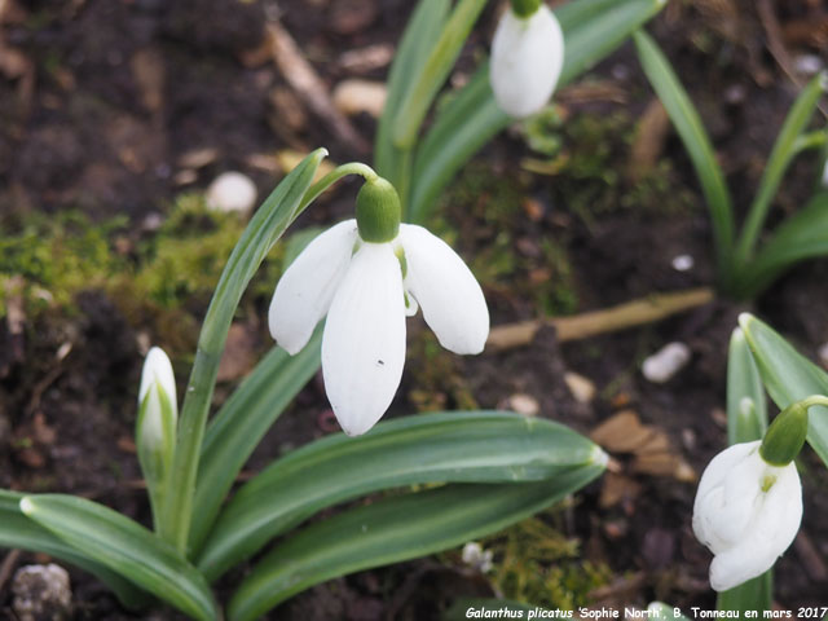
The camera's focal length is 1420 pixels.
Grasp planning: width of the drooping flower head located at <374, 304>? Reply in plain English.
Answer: The real-world width of the drooping flower head located at <374, 304> is close to 1.1 inches.
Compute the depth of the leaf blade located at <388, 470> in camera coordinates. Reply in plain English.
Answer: The photo places the leaf blade located at <388, 470> at a depth of 8.6 inches.
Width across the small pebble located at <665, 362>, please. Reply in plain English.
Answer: The estimated width of the small pebble located at <665, 362> is 0.2 inches.
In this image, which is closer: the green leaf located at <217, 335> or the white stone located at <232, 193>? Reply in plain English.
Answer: Between the green leaf located at <217, 335> and the white stone located at <232, 193>, the one closer to the camera is the green leaf.
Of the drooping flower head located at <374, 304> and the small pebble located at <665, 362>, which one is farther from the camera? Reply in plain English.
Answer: Ranking the small pebble located at <665, 362> and the drooping flower head located at <374, 304> by depth, the farther comes out as the small pebble.
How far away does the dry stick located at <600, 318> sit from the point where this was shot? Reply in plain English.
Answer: From where the picture was taken, the dry stick located at <600, 318> is about 11.3 inches away.
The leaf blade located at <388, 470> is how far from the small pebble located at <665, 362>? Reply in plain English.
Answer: Measured in 3D, the distance from the small pebble located at <665, 362> to the leaf blade located at <388, 470> is 3.3 inches.
